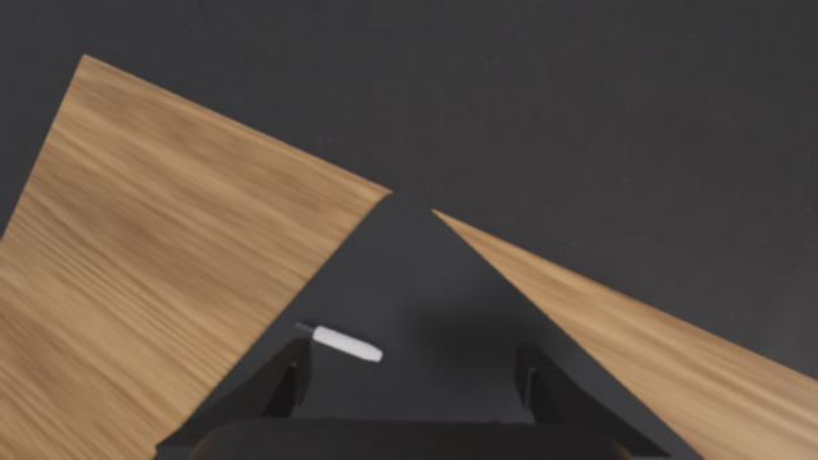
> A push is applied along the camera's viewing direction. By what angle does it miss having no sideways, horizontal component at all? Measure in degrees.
17°
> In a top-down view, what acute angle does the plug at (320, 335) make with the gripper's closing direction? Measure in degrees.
15°
